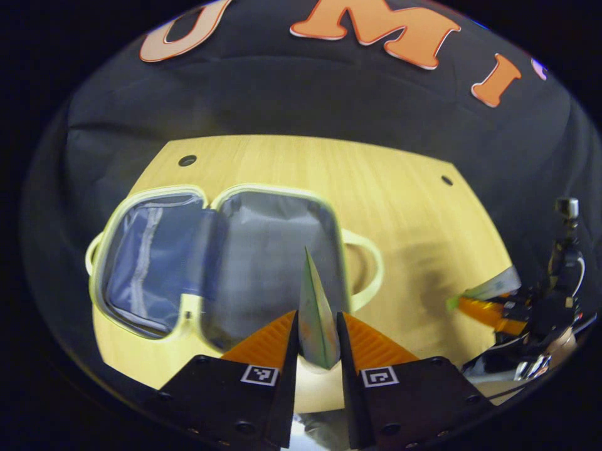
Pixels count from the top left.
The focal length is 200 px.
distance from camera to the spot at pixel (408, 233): 427 mm
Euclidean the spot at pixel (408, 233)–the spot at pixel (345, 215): 164 mm
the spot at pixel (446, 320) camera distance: 297 mm
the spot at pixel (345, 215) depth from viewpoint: 439 mm
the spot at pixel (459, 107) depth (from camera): 377 mm
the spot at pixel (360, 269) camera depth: 369 mm
